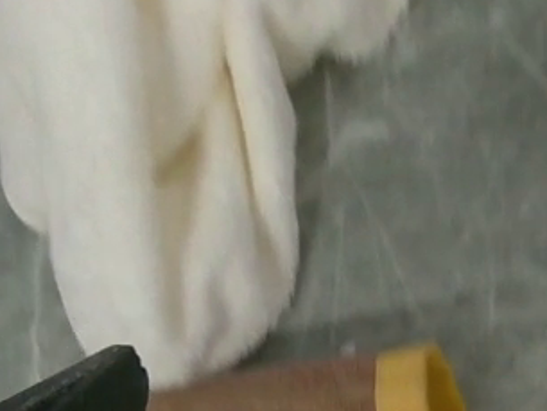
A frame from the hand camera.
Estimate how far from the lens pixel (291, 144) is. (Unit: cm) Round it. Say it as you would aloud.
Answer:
twenty-six centimetres
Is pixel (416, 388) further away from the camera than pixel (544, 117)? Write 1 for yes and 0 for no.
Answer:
0
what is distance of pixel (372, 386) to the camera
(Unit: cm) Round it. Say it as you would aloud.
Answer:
twenty-three centimetres
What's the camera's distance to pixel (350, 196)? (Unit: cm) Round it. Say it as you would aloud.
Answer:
twenty-eight centimetres
